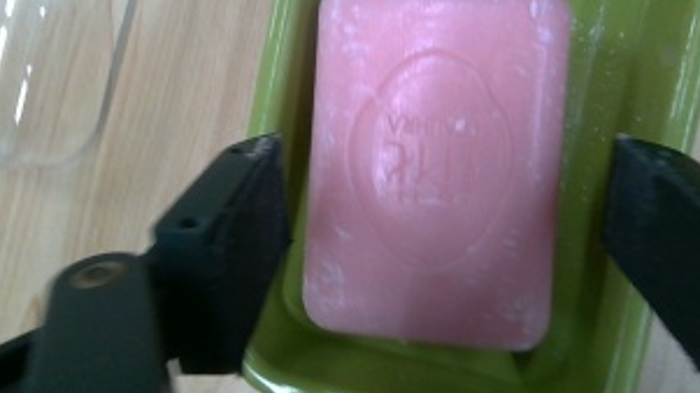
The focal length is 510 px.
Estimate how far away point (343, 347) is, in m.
0.12
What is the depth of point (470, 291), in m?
0.10
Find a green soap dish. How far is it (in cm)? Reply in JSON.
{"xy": [670, 33], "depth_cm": 10.4}
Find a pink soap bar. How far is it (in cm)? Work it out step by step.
Position in the image: (438, 152)
Edges: (309, 151), (559, 168)
Size in the image = √((559 − 309)² + (168 − 151)²) = 251 px
True size ≈ 5.0 cm
Distance from the camera = focal length × true size / size in the image = 510 × 5.0 / 251 = 10.2 cm
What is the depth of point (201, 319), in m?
0.07
